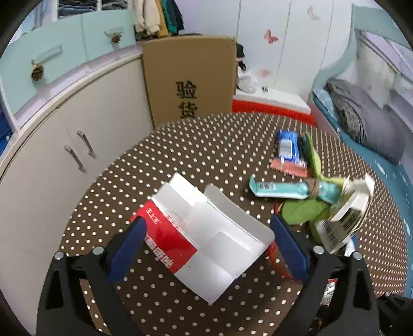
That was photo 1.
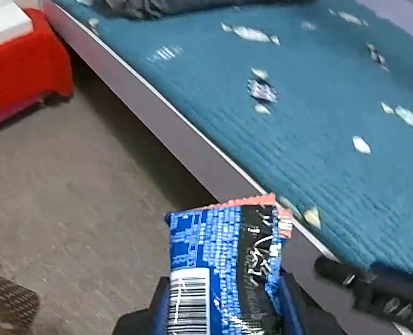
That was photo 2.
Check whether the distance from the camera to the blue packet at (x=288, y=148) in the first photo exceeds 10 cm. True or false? True
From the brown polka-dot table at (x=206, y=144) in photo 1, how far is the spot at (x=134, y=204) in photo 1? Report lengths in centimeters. About 12.2 cm, straight-line.
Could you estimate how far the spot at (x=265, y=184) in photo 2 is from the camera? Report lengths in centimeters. It's 57.7 cm away.
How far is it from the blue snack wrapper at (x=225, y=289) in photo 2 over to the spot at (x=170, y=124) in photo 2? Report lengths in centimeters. About 65.7 cm, straight-line.
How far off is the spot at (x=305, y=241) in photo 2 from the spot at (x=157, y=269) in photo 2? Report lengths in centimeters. ~48.5 cm
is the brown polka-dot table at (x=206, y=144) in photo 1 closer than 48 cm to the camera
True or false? True
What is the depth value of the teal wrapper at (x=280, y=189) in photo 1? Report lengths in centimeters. It's roughly 15.0 cm from the lens.
